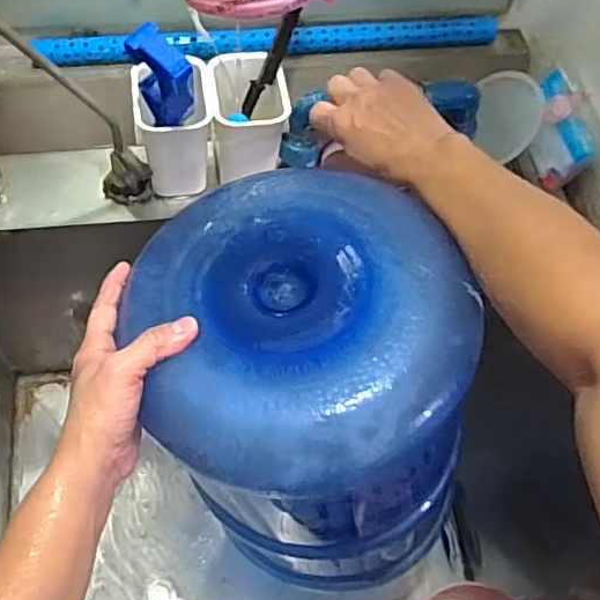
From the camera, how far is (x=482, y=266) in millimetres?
431

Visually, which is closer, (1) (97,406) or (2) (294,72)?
(1) (97,406)

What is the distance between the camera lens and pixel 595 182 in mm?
688

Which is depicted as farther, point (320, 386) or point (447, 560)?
point (447, 560)

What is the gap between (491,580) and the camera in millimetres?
902

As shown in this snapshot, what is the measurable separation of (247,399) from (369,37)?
18.26 inches

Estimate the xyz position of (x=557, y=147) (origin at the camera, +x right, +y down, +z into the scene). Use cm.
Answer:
(25.1, -15.1, 67.8)

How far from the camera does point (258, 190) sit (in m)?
0.509

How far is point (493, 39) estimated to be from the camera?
73.3 centimetres

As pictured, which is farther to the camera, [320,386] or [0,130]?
[0,130]

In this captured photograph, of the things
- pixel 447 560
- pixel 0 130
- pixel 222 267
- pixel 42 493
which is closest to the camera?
pixel 42 493

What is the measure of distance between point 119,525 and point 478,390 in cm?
52.1

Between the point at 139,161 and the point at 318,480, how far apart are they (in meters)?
0.382

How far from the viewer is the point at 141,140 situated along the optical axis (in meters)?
0.605

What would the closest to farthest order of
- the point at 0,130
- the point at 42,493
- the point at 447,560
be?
the point at 42,493
the point at 0,130
the point at 447,560

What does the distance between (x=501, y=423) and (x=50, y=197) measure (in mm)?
639

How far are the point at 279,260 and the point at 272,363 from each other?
84mm

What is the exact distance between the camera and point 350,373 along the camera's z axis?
15.84 inches

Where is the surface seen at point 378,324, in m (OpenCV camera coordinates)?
(0.048, 0.015, 0.419)

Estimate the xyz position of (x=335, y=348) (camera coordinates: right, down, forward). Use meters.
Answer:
(0.021, 0.030, 0.413)

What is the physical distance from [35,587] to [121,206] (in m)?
0.409

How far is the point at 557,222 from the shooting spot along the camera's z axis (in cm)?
40.6

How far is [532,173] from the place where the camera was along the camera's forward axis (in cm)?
70.0
